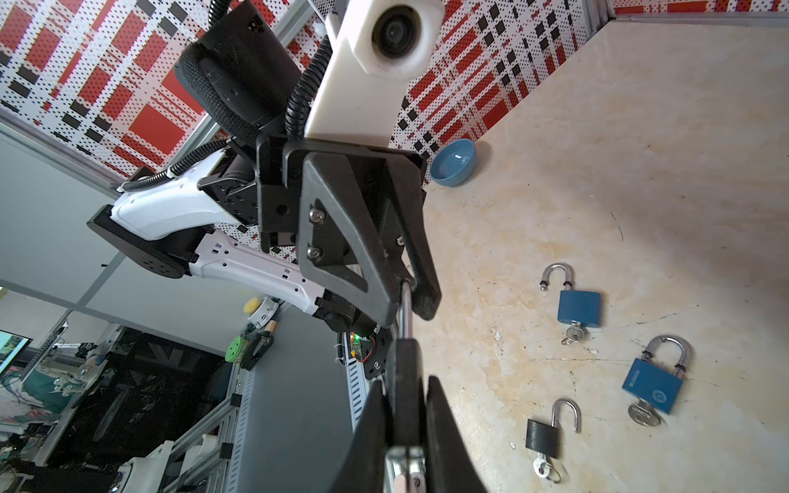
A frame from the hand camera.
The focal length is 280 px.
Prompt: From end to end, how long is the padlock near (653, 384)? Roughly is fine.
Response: I'd say 83 millimeters.

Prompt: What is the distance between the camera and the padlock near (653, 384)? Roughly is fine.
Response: I'd say 274 millimeters.

